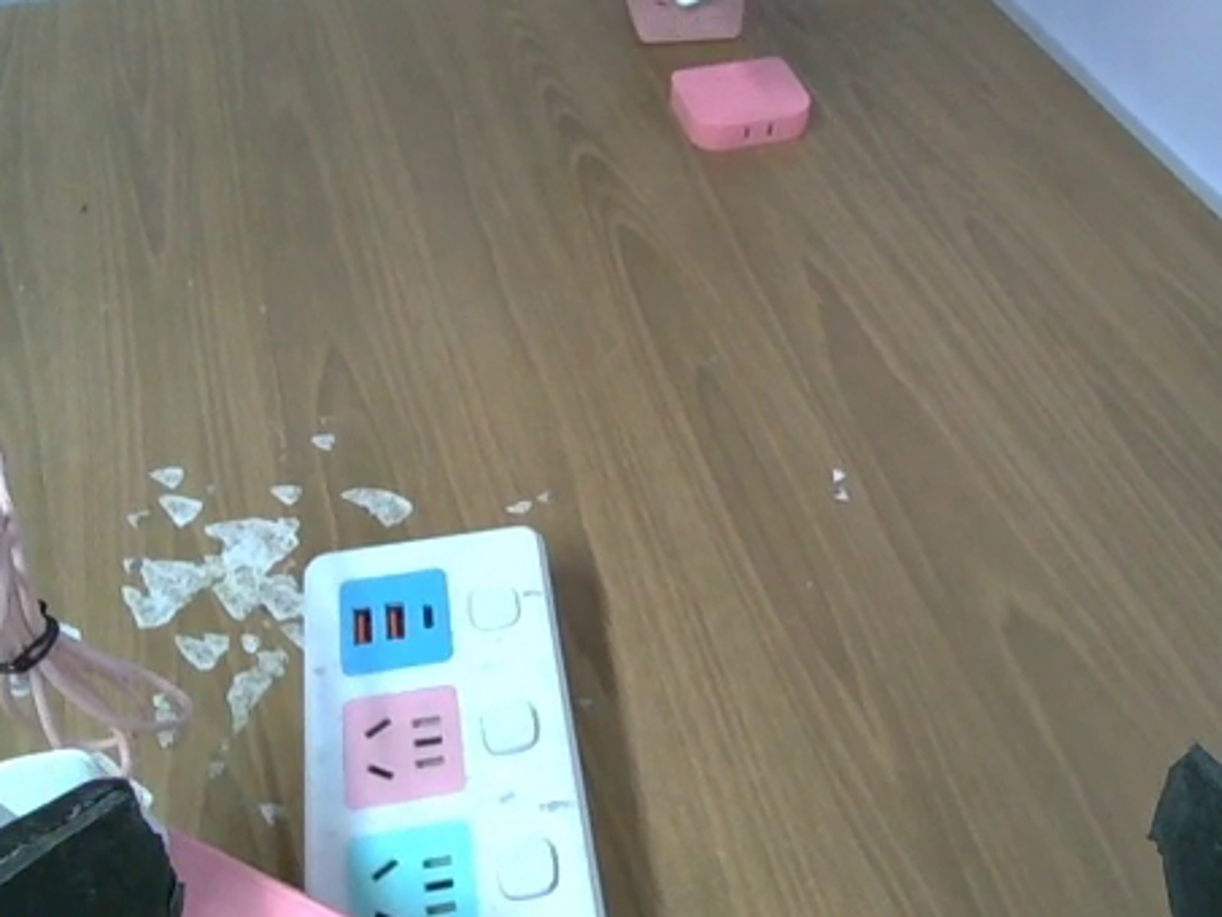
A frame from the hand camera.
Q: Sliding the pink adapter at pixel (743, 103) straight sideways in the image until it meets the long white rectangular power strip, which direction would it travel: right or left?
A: left
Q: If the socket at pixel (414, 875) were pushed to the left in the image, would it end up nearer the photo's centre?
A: no
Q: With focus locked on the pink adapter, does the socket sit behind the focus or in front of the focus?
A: in front of the focus
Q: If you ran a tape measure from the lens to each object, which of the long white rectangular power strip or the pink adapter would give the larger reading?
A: the pink adapter
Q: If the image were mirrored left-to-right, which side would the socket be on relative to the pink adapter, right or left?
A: right
